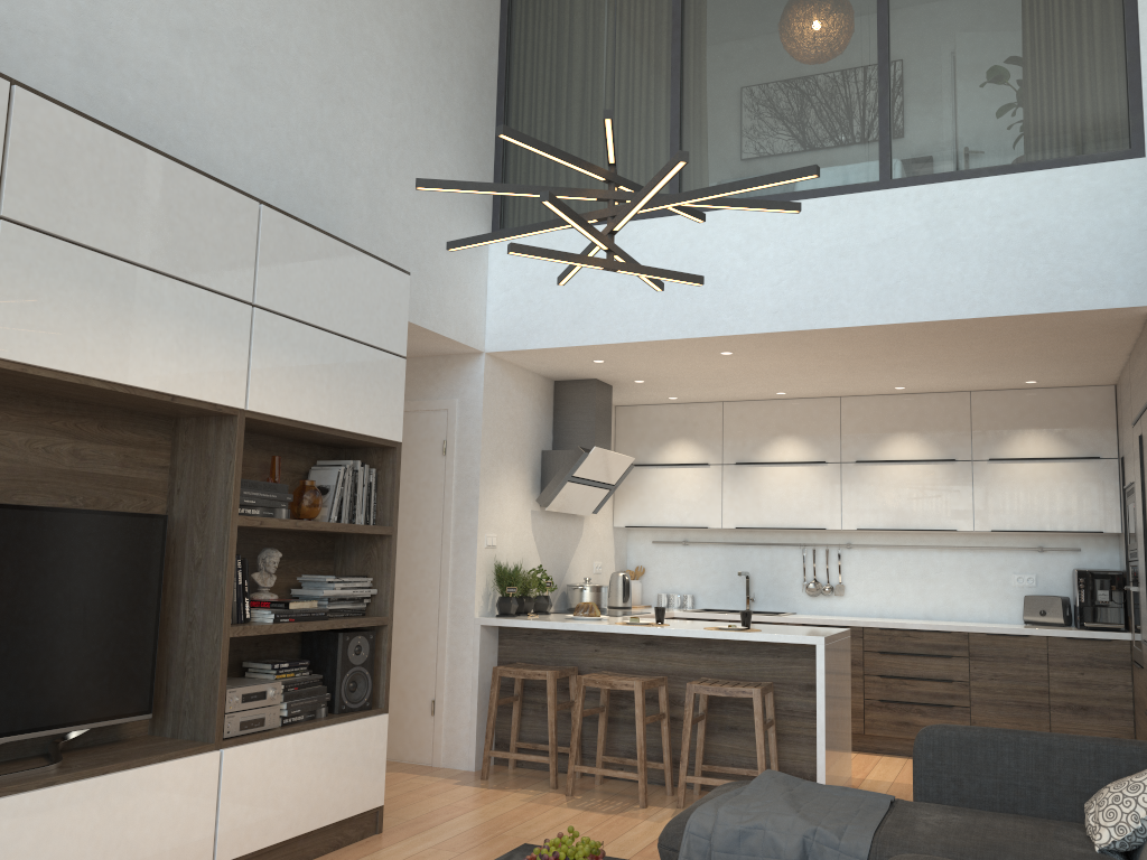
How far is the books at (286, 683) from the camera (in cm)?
398.7
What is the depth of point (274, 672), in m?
3.988
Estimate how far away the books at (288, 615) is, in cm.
394.2
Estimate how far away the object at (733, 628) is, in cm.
520.7
